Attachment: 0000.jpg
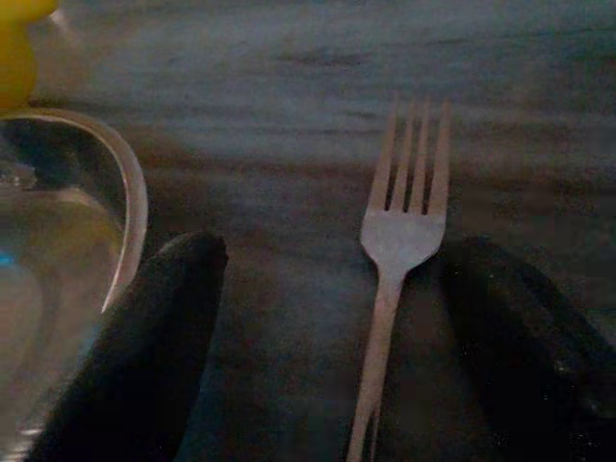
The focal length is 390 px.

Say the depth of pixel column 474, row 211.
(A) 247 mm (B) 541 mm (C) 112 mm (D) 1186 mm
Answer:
C
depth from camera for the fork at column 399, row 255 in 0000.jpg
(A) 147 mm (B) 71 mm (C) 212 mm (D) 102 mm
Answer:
D
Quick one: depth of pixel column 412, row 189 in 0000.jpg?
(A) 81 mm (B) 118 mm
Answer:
B
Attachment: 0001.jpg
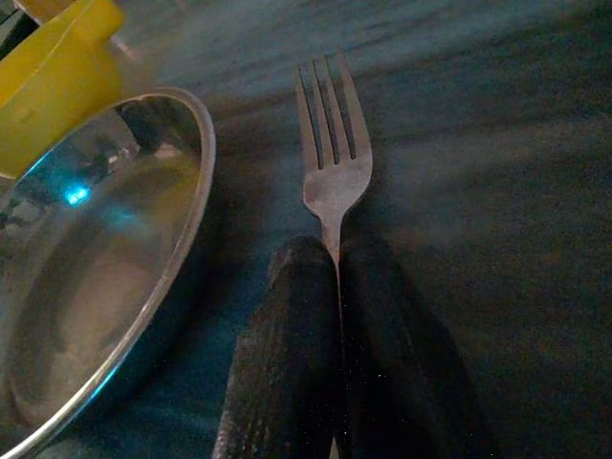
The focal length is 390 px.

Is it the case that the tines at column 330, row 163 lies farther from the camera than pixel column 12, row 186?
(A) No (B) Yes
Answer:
A
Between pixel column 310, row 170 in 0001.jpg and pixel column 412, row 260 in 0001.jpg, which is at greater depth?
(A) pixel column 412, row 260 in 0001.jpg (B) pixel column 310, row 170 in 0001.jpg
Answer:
B
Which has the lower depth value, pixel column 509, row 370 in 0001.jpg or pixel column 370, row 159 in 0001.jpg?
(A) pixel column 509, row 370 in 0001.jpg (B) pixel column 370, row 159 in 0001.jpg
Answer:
A
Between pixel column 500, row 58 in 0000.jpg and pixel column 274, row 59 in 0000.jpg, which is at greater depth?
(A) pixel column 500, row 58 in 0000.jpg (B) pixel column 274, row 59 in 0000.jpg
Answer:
B
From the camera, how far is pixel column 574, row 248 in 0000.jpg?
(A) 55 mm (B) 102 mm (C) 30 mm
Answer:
B
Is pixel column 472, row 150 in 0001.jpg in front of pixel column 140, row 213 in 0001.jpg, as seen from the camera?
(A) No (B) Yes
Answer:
B
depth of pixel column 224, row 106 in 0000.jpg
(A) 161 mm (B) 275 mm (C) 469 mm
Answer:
A
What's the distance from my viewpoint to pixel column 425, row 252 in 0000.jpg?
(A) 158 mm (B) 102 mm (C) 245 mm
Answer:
B
